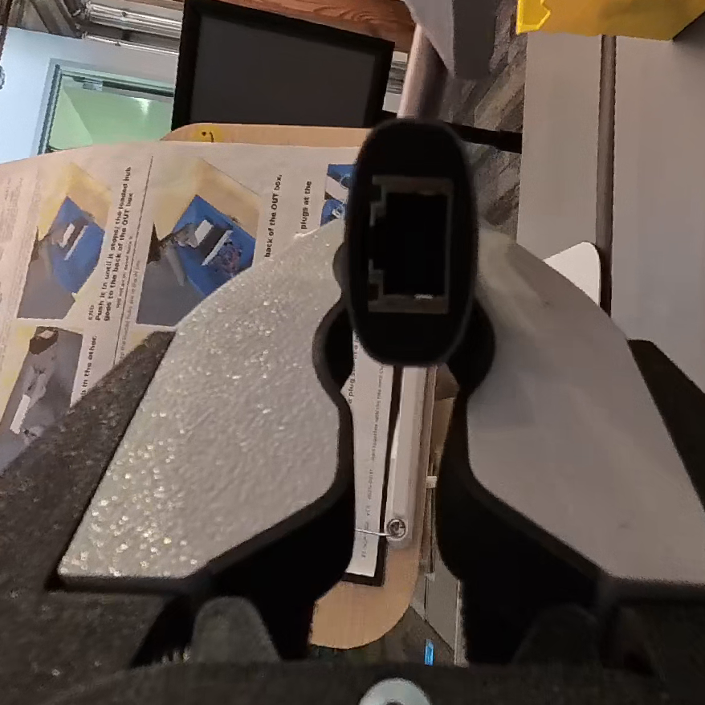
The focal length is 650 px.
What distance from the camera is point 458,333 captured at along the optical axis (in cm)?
8.1

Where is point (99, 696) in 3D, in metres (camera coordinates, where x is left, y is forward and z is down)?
(0.019, 0.057, 0.026)

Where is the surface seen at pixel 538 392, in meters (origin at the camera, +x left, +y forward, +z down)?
(-0.025, 0.085, 0.004)

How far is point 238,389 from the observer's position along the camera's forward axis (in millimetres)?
87

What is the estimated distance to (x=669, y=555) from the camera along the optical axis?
2.62 inches

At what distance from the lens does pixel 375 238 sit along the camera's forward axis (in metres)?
0.075

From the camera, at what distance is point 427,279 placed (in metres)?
0.077

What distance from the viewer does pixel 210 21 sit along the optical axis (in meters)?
0.901

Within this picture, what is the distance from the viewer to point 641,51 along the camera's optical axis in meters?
0.418

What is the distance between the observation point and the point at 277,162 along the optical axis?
46.3 cm

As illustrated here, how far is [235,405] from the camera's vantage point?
85 millimetres
